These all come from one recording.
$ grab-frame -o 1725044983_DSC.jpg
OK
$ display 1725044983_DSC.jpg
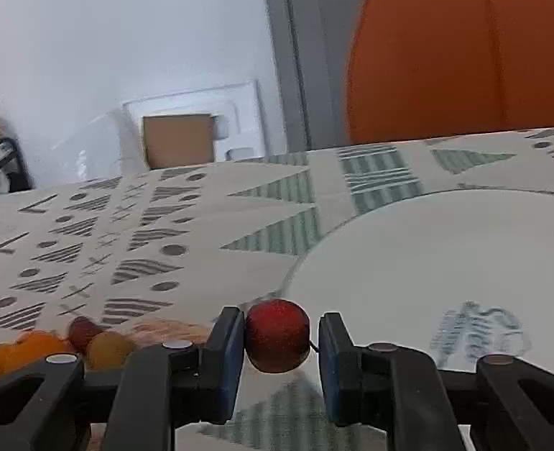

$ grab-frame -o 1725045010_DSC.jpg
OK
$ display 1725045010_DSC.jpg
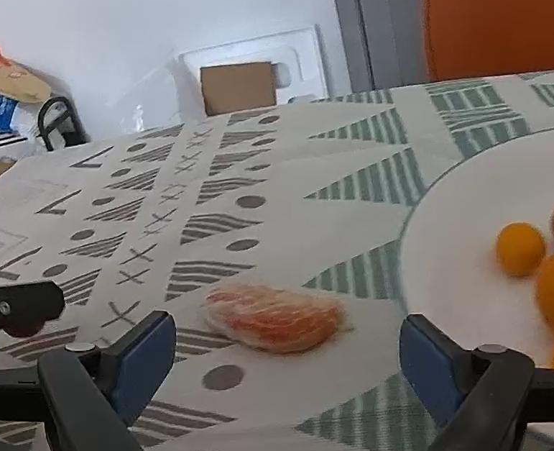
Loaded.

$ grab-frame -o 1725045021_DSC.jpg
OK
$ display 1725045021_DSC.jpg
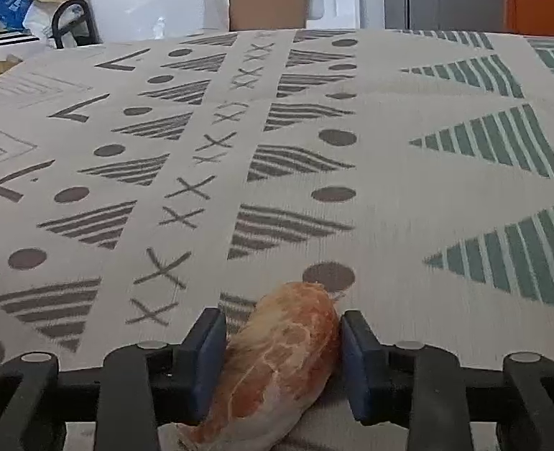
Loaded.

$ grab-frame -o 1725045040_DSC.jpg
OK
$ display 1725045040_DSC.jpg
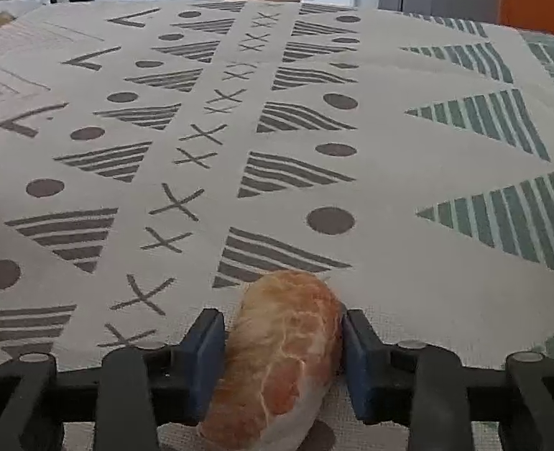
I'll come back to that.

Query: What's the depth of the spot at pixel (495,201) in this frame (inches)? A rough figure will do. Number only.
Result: 8
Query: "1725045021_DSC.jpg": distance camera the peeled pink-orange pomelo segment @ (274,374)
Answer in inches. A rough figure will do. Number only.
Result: 5
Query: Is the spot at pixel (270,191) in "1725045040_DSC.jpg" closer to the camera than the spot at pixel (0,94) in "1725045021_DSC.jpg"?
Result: Yes
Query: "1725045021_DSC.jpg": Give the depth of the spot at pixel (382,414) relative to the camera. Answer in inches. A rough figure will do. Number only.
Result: 4
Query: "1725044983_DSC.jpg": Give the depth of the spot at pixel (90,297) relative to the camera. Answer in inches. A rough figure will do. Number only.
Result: 14
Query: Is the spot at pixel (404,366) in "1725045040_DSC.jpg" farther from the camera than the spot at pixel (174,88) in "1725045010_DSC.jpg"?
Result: No
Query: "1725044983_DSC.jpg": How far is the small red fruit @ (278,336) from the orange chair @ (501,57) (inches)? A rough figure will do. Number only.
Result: 28
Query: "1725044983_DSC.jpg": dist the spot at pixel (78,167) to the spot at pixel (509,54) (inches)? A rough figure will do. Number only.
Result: 53
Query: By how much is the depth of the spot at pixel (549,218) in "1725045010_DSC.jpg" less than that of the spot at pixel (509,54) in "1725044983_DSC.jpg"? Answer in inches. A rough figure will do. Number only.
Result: 18
